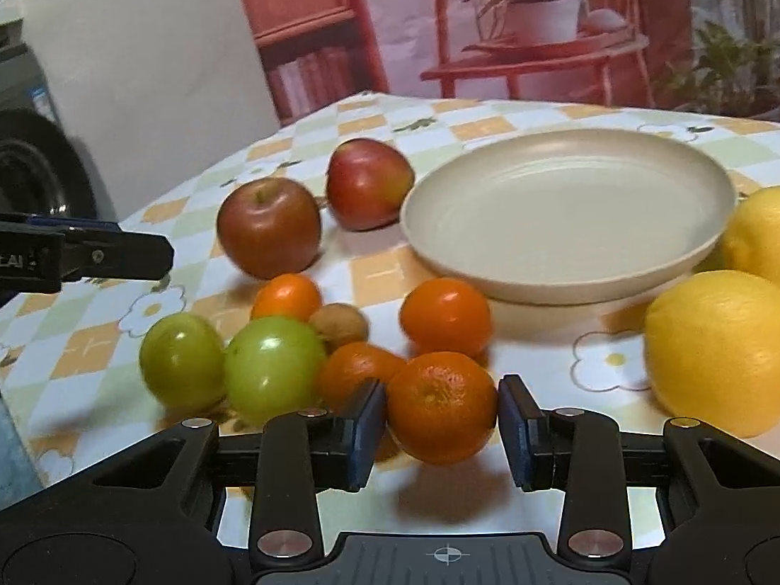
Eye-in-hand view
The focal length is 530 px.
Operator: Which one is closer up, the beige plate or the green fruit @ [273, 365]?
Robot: The green fruit.
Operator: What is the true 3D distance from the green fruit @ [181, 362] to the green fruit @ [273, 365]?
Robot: 0.051 meters.
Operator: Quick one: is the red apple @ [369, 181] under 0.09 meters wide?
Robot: Yep.
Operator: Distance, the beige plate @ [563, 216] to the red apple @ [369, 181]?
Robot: 0.122 meters.
